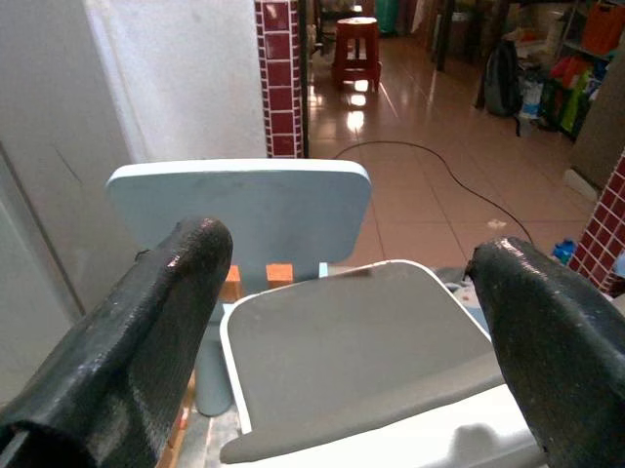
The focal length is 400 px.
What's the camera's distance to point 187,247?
8.0 centimetres
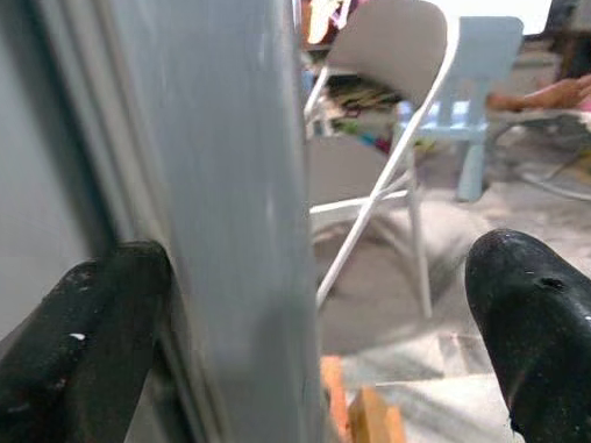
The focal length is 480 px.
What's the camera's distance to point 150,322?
8.7 centimetres
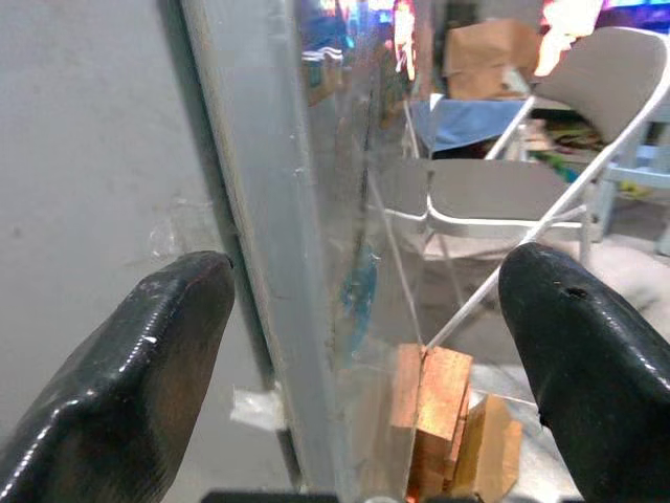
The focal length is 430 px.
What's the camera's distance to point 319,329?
23.2 centimetres
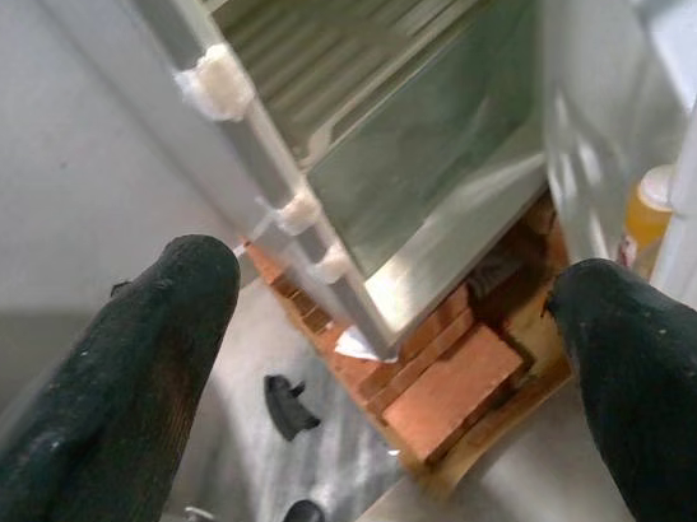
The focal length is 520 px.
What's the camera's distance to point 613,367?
7.9 centimetres
